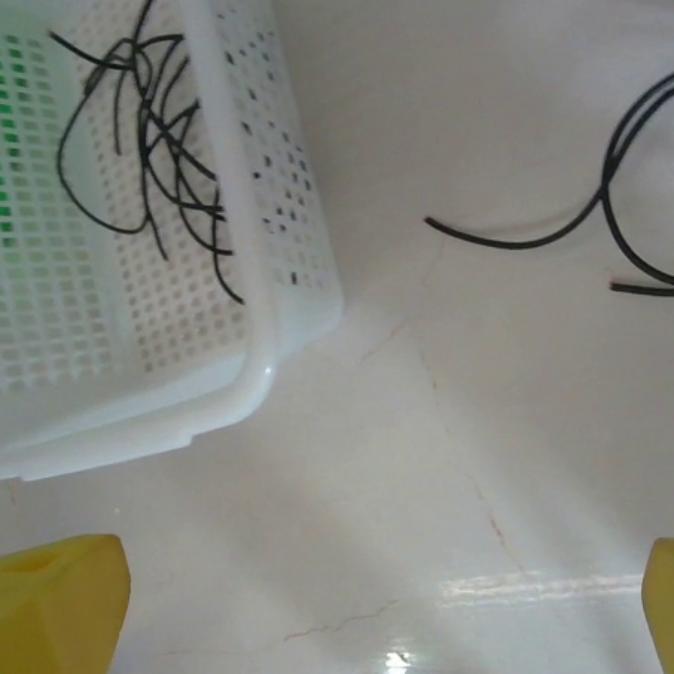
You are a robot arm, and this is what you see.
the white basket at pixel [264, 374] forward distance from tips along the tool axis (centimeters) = 11.5
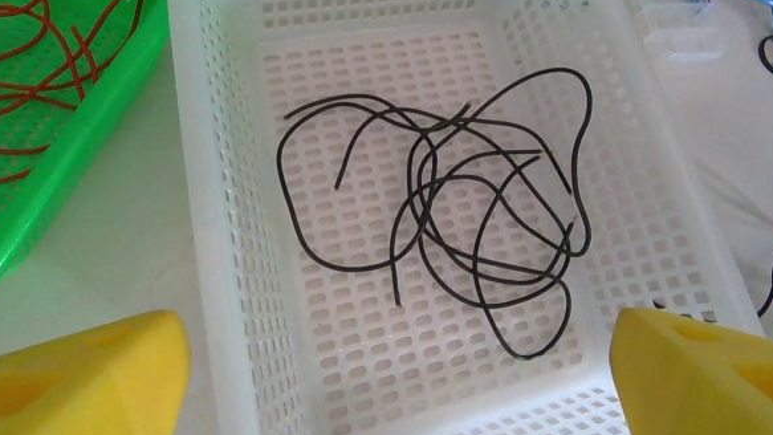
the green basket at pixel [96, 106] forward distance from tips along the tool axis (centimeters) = 16.1
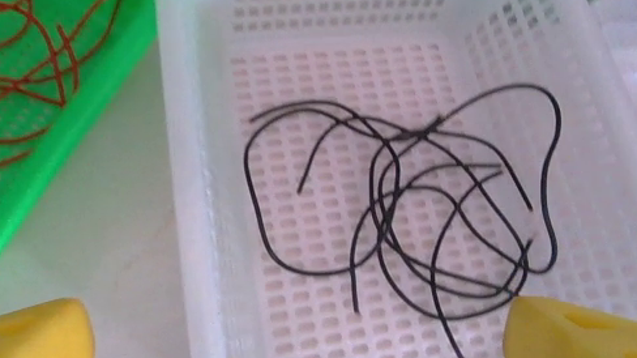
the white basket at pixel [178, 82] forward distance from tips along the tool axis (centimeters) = 17.2
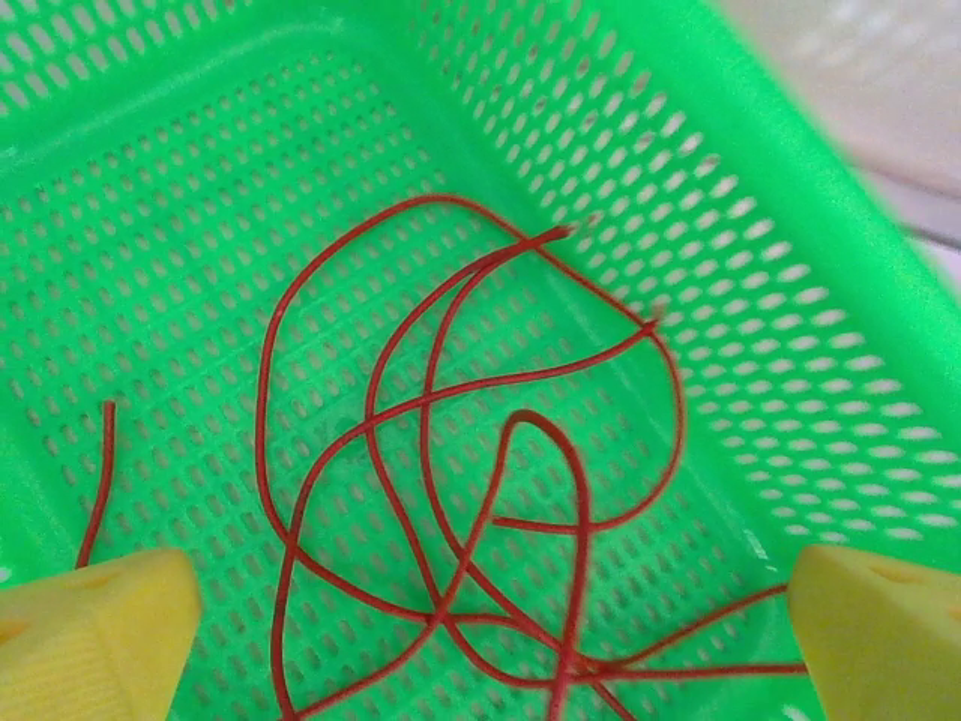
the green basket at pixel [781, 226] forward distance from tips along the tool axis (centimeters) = 7.8
